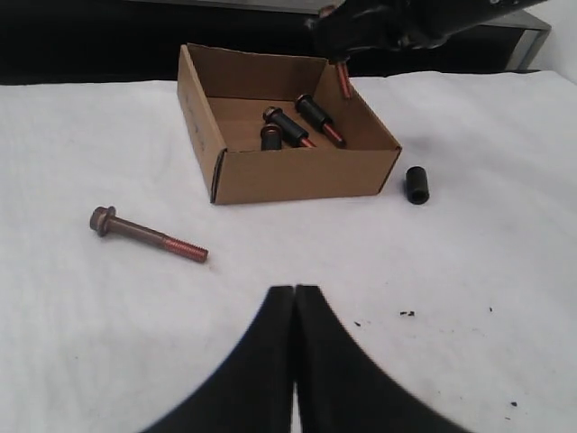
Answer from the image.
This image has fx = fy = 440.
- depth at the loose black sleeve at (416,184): 39 cm
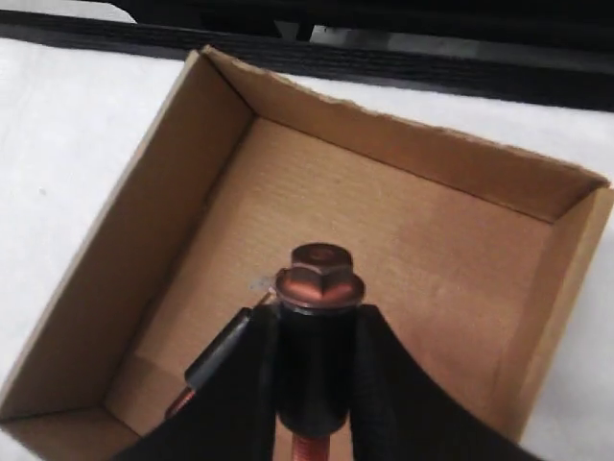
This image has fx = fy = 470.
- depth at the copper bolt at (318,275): 10 cm
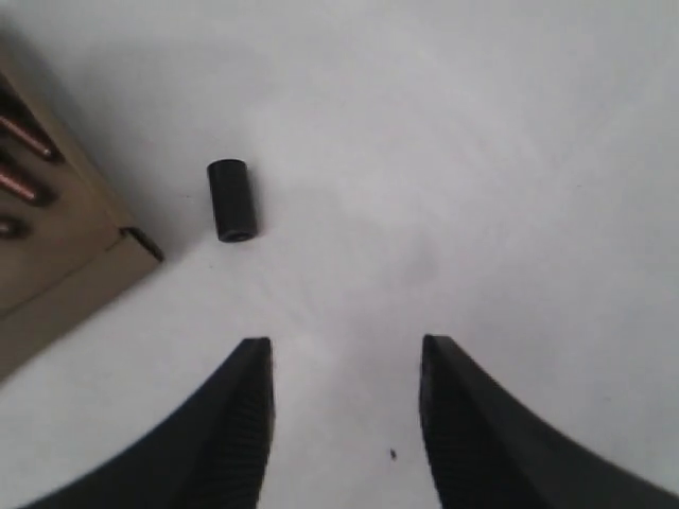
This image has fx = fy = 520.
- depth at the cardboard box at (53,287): 20 cm
